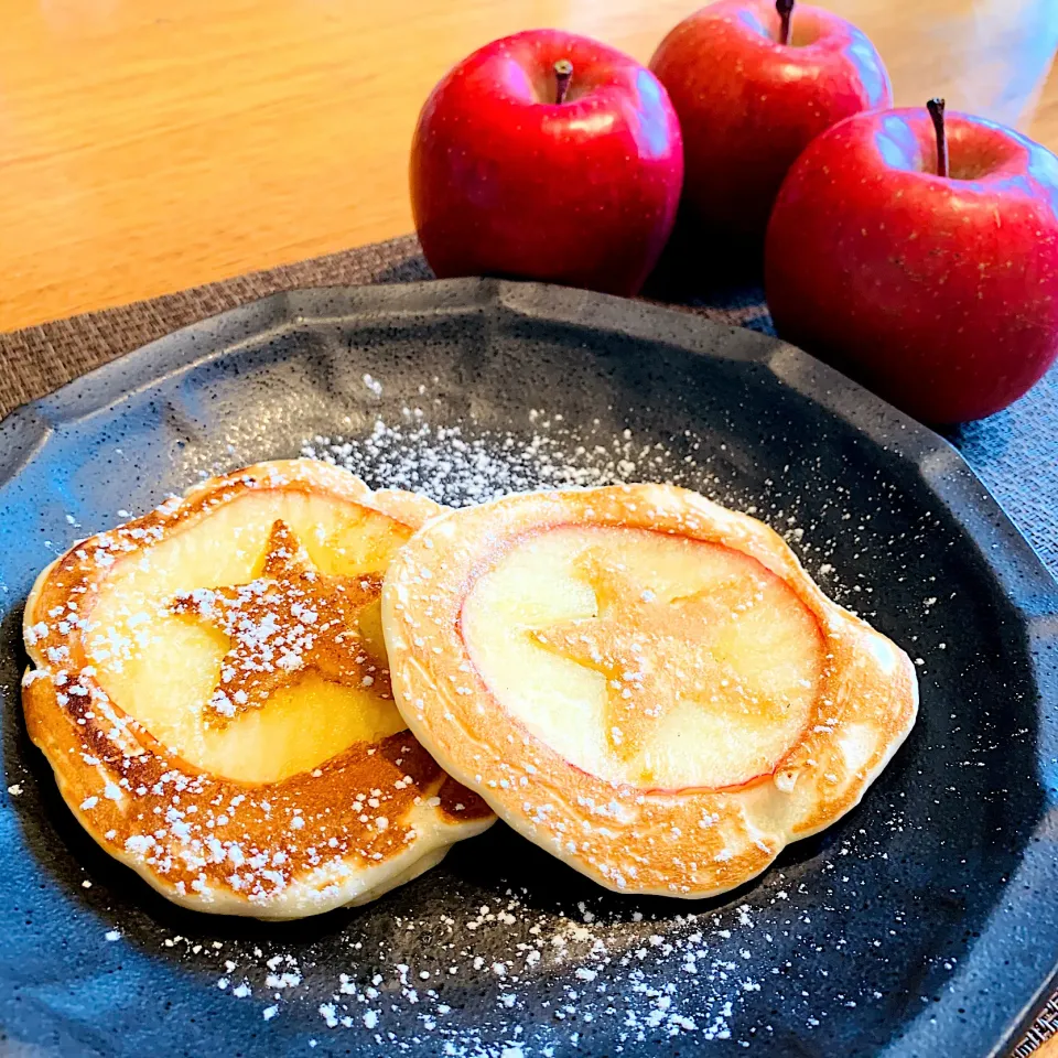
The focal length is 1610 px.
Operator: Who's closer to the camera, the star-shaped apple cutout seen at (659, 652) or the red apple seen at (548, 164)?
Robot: Closer: the star-shaped apple cutout
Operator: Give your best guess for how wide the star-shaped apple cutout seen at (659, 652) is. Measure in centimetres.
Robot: I'd say 5.8 cm.
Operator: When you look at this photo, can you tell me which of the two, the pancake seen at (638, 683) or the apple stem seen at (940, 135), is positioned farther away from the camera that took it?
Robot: That would be the apple stem.
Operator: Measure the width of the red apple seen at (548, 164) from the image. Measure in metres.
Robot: That'd be about 0.078 m.
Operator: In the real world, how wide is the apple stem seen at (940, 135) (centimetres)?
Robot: About 0.3 cm across.
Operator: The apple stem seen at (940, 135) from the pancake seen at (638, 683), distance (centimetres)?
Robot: I'd say 19.1 cm.
